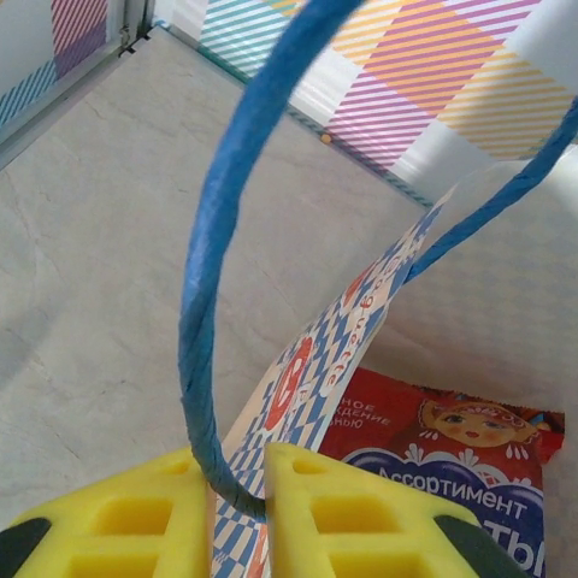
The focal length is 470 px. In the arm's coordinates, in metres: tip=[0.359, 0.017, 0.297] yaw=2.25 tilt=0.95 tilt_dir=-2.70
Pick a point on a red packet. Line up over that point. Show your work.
Red packet: at (449, 440)
Spot straight below the gripper: (116, 507)
Gap right in the image: about 0.178 m
Gap up in the image: about 0.032 m
Image right, in the arm's axes = (cos(yaw), sin(yaw)) = (cos(2.25), sin(2.25)) = (-0.628, 0.778)
Image up, in the arm's axes = (-sin(yaw), cos(yaw)) = (-0.778, -0.628)
Move = gap right * image right + gap up * image up = 0.178 * (-0.628, 0.778) + 0.032 * (-0.778, -0.628) = (-0.137, 0.118) m
Goal = tip + move = (0.359, 0.017) + (-0.137, 0.118) = (0.222, 0.135) m
Length of the move = sqrt((-0.137)^2 + 0.118^2) = 0.181 m
Lined up before the move (within 0.02 m)? 0.181 >= 0.02, so no
